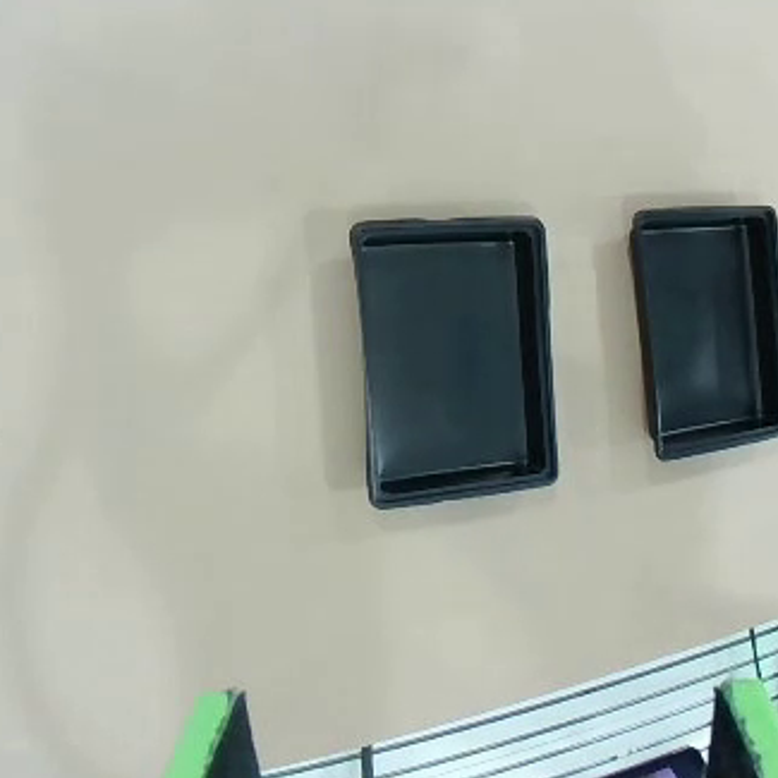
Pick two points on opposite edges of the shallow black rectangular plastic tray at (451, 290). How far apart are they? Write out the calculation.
Physical size ≈ 18.9 cm
Opposite edges: (447, 221), (463, 496)
Size in the image = sqrt((463 - 447)^2 + (496 - 221)^2) = 275 px
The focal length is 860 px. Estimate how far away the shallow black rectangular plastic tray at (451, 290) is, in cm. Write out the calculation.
Depth = focal length * physical size / size in the image = 860 * 18.9 / 275 = 59.1 cm
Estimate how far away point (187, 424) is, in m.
0.55
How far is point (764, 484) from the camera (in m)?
0.72
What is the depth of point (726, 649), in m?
0.90
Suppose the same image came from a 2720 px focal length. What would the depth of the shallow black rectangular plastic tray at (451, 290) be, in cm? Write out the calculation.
Depth = focal length * physical size / size in the image = 2720 * 18.9 / 275 = 186.9 cm
